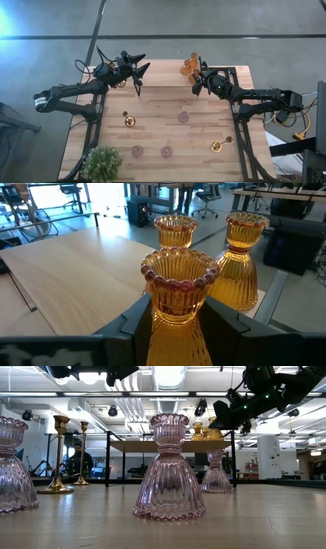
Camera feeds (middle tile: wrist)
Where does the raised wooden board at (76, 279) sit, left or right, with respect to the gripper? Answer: Left.
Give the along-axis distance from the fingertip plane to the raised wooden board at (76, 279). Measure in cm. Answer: 11.0 cm.
